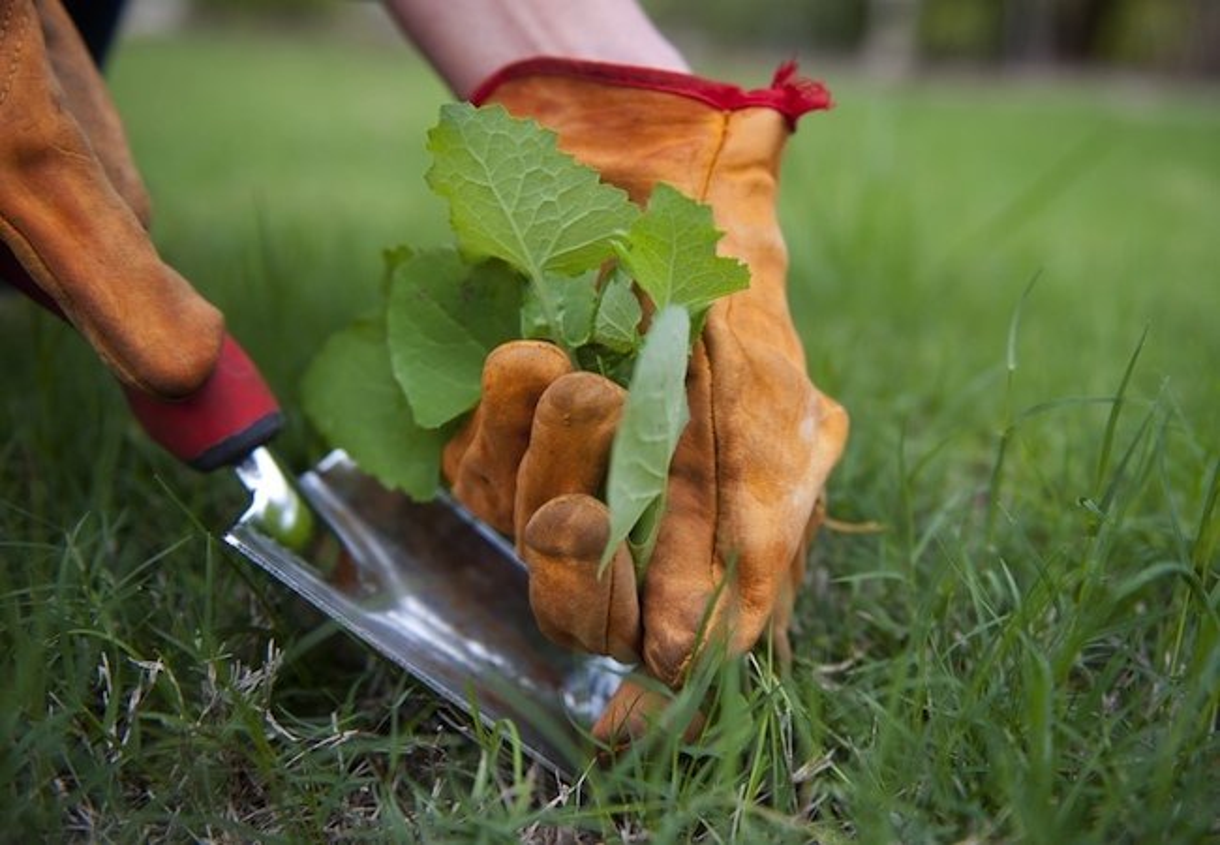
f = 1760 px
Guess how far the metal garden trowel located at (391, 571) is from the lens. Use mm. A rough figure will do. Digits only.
605
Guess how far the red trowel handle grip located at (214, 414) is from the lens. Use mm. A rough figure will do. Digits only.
565
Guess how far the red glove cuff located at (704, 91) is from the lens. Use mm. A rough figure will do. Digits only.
576
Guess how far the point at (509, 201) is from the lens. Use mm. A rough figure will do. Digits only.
539
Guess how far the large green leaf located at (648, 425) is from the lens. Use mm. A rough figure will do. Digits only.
484
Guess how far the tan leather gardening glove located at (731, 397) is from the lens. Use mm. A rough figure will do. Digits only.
544
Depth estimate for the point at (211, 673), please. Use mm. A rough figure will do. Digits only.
520
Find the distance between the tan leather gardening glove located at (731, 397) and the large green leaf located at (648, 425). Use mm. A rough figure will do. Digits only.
67
